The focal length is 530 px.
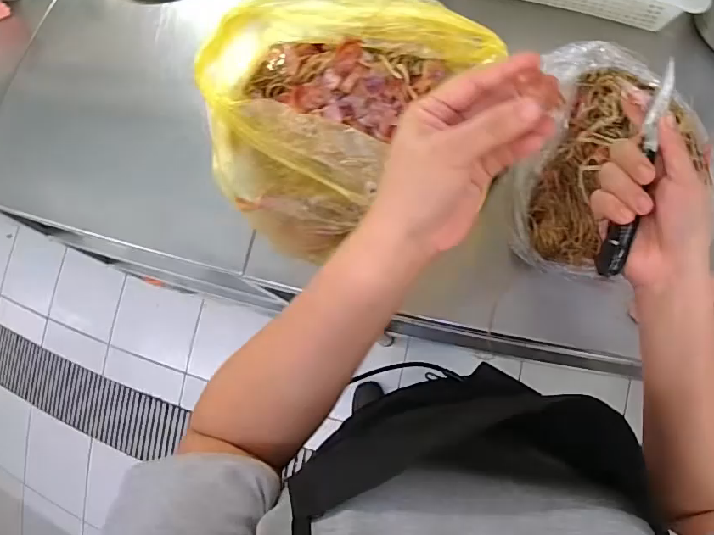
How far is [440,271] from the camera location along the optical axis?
581 mm

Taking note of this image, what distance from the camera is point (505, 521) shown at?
0.23 m

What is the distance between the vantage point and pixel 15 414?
1.55 metres

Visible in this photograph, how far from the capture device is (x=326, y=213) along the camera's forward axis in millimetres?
378

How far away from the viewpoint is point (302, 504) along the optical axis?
0.789 feet

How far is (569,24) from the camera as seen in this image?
0.56m

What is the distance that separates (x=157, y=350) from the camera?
1.48 m

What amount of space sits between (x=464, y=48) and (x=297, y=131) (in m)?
0.14

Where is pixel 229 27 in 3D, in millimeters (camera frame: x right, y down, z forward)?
(-111, -192, 387)

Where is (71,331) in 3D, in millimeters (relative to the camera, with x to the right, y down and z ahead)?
(-955, 216, 1539)

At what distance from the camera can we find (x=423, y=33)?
367 mm

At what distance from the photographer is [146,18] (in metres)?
0.68

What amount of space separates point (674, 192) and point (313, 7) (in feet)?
1.00

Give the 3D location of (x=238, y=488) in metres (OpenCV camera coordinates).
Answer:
(-0.068, 0.119, 0.262)
